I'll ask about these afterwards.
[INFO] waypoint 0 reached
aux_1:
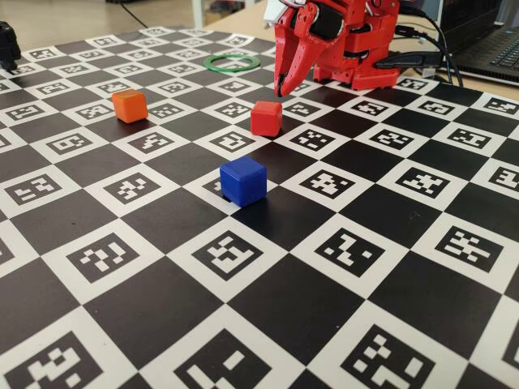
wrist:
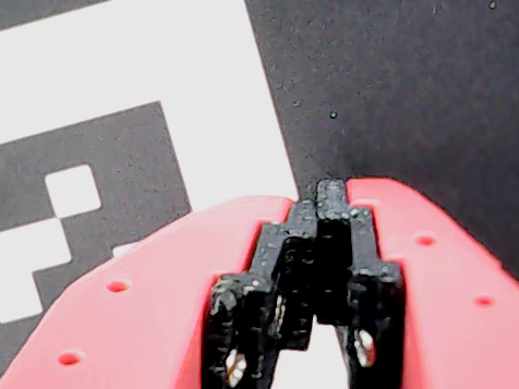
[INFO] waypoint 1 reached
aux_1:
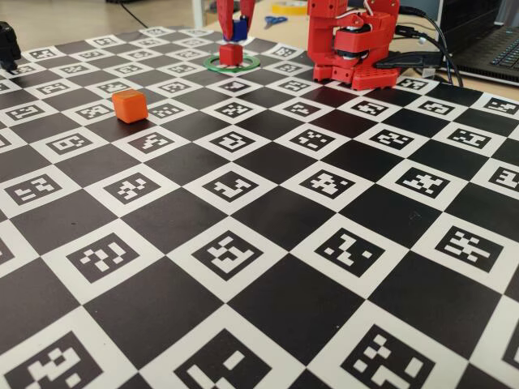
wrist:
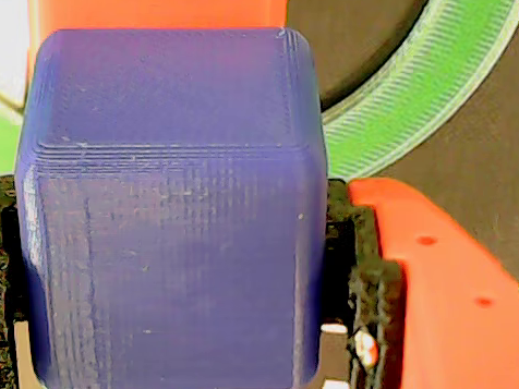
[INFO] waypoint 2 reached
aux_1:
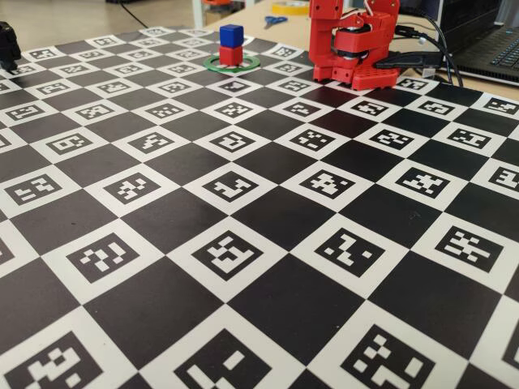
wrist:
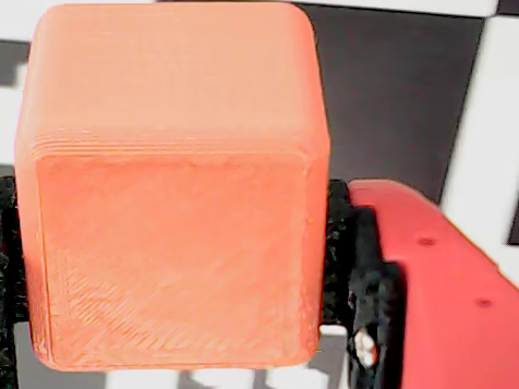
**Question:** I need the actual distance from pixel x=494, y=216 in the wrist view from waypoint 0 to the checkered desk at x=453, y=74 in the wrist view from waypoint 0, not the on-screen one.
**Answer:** 0.014 meters.

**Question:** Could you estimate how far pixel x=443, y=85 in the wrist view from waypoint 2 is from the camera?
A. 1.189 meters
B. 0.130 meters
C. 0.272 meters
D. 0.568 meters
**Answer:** B

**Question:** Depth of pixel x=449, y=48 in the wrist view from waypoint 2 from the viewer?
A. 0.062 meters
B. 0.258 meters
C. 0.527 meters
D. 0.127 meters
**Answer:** D

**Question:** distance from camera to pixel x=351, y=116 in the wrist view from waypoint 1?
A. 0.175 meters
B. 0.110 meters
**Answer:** B

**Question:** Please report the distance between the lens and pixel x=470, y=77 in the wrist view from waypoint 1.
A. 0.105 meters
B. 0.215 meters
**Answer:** A

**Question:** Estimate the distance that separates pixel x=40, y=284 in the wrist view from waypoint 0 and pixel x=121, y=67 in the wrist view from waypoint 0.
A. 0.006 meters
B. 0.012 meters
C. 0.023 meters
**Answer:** C

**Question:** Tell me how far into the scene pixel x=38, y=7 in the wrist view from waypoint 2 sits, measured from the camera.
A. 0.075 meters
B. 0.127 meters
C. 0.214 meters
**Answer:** B

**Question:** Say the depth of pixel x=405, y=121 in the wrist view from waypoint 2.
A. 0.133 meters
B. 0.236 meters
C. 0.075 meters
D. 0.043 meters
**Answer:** A

